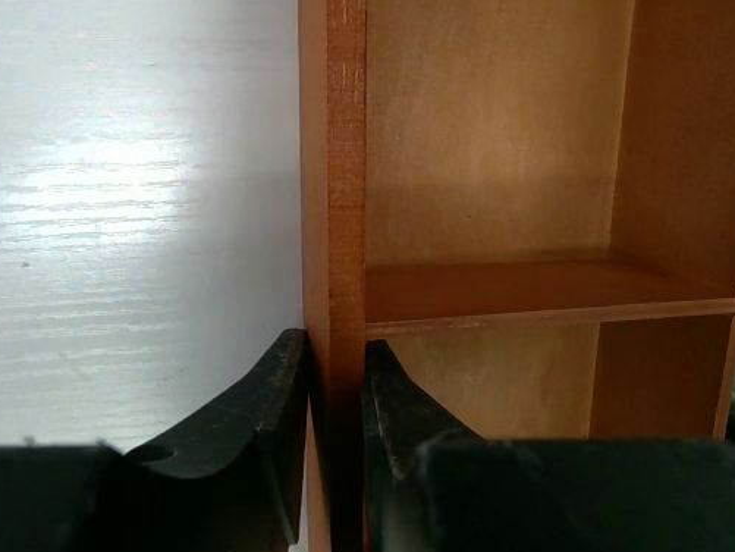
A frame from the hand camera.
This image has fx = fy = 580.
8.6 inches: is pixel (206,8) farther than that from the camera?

no

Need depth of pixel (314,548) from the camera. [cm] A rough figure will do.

It's roughly 14 centimetres from the lens.

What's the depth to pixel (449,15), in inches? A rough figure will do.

That's 5 inches.

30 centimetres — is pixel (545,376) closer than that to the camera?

yes

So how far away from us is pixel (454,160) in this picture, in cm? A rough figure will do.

Approximately 14 centimetres.

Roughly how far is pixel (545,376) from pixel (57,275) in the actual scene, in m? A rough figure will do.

It's about 0.13 metres.

